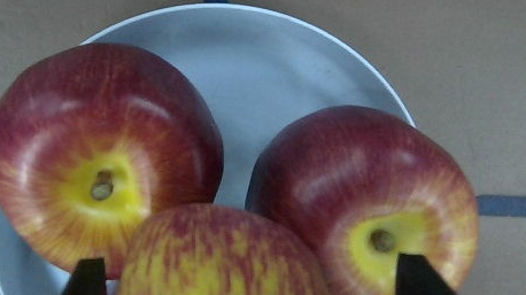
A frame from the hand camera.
<question>Please say if the plate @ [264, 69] is on the left or right of the tool.</question>
<answer>right</answer>
<question>How far does the TCP still need to travel forward to reach the level of the plate? Measure in cm.</question>
<answer>6.5 centimetres</answer>
